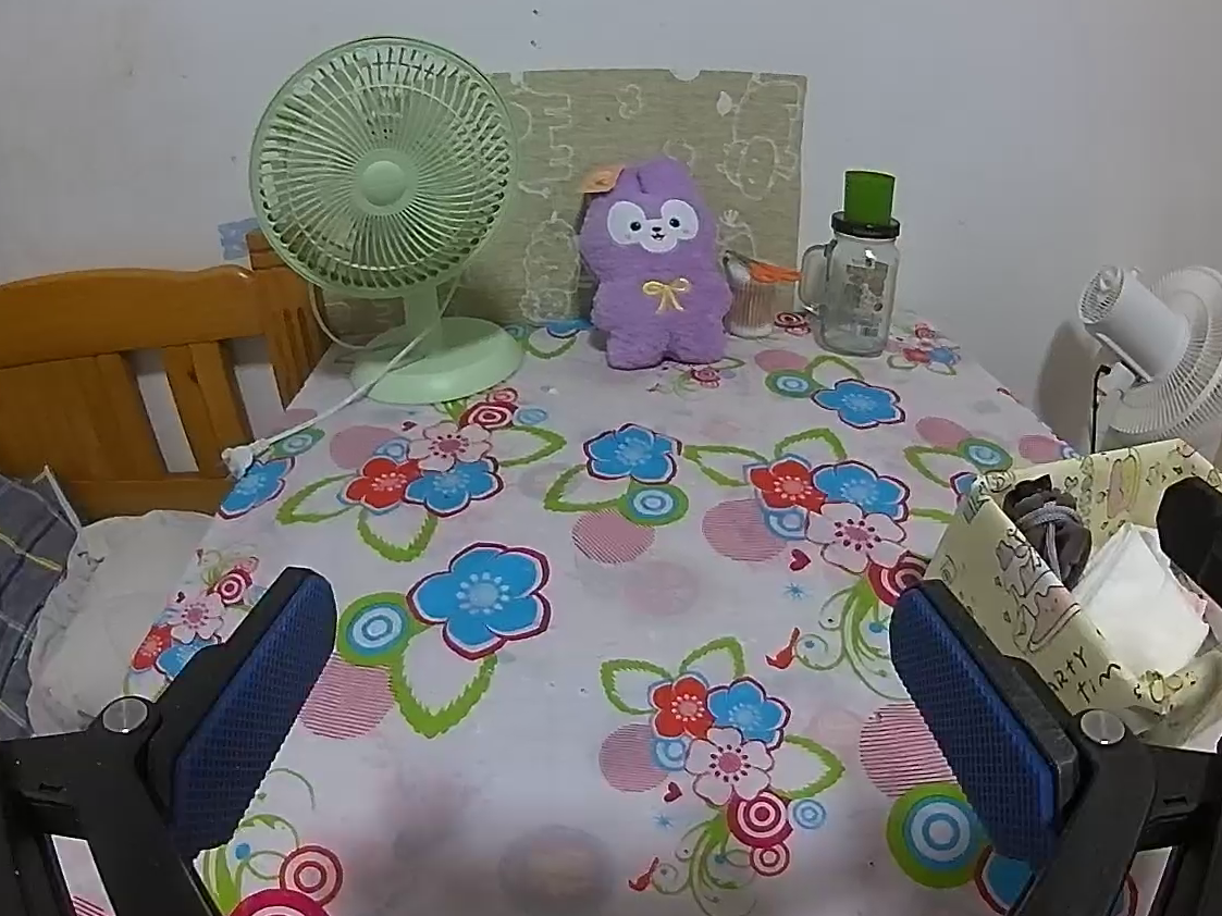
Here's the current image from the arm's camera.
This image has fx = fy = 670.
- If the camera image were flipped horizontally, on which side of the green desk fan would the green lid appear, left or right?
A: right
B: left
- B
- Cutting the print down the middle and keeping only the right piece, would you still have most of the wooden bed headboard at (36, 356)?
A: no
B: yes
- A
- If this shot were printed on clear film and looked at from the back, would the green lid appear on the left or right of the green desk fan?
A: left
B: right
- A
